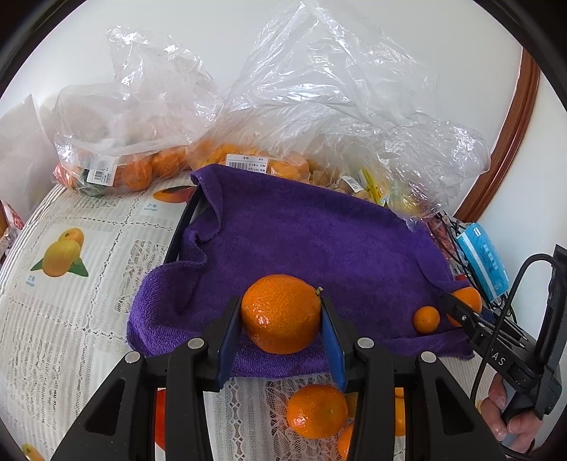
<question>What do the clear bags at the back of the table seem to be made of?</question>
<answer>Plastic</answer>
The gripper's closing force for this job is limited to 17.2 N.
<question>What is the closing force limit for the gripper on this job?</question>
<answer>The closing force limit is 17.2 N.</answer>
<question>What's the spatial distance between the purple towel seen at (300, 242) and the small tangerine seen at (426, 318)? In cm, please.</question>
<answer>16.6 cm</answer>
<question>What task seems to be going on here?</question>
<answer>The gripper seems to be moving a round orange fruit to or from a cloth-lined container.</answer>
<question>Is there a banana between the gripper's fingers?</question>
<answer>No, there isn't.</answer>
